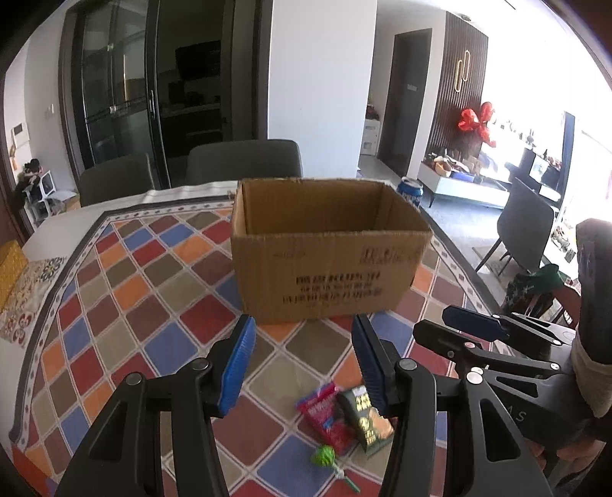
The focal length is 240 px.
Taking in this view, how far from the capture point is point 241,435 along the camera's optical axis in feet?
0.657

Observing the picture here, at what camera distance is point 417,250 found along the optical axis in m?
0.252

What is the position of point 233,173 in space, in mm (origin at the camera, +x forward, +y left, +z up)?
(663, 215, 266)

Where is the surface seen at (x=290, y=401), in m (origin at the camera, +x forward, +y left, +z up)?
(0.238, 0.015, -0.164)

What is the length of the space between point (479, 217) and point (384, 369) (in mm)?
2954

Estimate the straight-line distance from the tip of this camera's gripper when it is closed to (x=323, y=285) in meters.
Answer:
0.140

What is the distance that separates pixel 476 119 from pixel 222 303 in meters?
2.818

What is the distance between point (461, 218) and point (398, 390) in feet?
8.628

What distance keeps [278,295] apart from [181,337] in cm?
15.7

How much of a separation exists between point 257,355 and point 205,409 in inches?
9.15

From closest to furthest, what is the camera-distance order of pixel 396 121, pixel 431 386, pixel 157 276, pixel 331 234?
pixel 431 386
pixel 331 234
pixel 157 276
pixel 396 121

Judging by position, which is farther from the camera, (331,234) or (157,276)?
(157,276)

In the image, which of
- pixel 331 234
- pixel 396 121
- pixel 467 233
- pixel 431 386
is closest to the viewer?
pixel 431 386

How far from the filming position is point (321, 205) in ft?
1.167

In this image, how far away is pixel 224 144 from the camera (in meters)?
0.635

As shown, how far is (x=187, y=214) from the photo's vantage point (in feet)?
1.688

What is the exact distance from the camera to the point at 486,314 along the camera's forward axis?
33.3 cm

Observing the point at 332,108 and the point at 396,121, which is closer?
the point at 332,108

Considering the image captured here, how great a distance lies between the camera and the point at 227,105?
1.254 metres

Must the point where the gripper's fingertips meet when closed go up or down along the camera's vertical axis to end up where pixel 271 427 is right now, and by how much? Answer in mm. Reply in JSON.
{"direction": "down", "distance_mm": 151}

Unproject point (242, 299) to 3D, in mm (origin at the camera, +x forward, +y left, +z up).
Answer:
(269, 72, -46)

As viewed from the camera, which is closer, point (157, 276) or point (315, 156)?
point (157, 276)

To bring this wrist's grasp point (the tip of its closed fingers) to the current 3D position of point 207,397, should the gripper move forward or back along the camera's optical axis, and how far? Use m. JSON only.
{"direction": "back", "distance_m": 0.067}

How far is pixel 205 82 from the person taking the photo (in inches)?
92.04

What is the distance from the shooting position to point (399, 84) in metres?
2.461

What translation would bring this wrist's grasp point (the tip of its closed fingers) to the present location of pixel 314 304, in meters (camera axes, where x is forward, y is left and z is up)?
(0.162, -0.015, -0.021)

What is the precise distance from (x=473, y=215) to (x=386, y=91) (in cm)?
209.6
